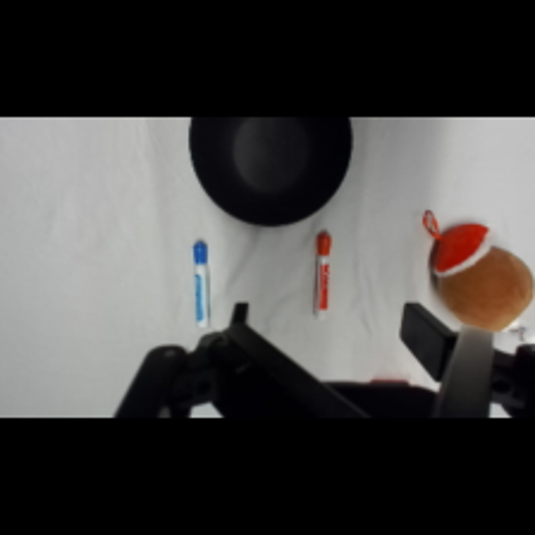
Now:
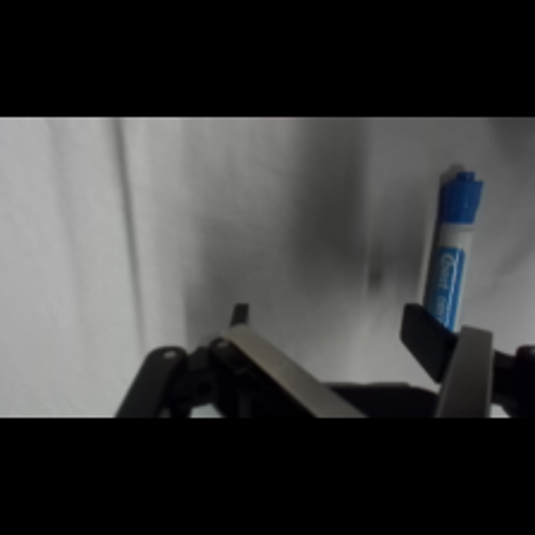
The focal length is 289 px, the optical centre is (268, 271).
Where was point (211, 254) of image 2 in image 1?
[94, 274]
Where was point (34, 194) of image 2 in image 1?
[9, 246]
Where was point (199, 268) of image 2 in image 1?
[89, 281]
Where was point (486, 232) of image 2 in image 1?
[217, 266]
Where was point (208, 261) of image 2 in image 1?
[93, 277]
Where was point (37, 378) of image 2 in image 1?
[11, 334]
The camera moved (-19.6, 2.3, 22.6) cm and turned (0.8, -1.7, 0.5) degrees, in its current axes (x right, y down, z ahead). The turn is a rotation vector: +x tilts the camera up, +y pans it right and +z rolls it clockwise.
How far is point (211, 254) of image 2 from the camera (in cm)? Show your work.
Same point in image 1: (94, 274)
Lens distortion: small
Corrected for the turn = (94, 274) rotated by (-0.8, 1.7, -0.5) degrees = (105, 279)
Parallax in x = 105 - 211 = -106 px
Pixels from centre = 105 - 268 = -163 px
Depth = (focal length · move right - pixels from centre · move ahead) / parallax = (289 · (-19.6) - (-163) · 22.6) / (-106) = (-5664.4 - (-3683.8)) / (-106) = -1980.6 / (-106) = 18.7 cm
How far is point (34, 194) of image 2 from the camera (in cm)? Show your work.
Same point in image 1: (9, 246)
Lens distortion: small
Corrected for the turn = (9, 246) rotated by (-0.8, 1.7, -0.5) degrees = (24, 253)
Parallax in y = 253 - 194 = 59 px
Pixels from centre = 253 - 271 = -18 px
Depth = (focal length · move down - pixels from centre · move ahead) / parallax = (289 · 2.3 - (-18) · 22.6) / 59 = (664.7 - (-406.8)) / 59 = 1071.5 / 59 = 18.2 cm
